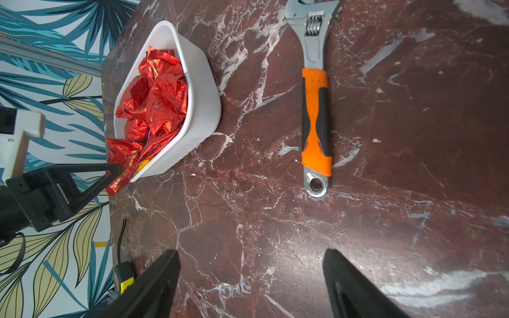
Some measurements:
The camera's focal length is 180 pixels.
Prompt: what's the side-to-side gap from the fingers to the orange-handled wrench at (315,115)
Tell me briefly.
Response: Around 6.2 centimetres right.

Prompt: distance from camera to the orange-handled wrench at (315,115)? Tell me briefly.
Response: It's 17.3 centimetres away.

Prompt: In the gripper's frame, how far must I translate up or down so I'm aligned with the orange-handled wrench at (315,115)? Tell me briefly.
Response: Move the gripper 4.4 centimetres up.

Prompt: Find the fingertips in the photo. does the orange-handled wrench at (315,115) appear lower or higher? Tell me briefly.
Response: The orange-handled wrench at (315,115) is higher in the photo.

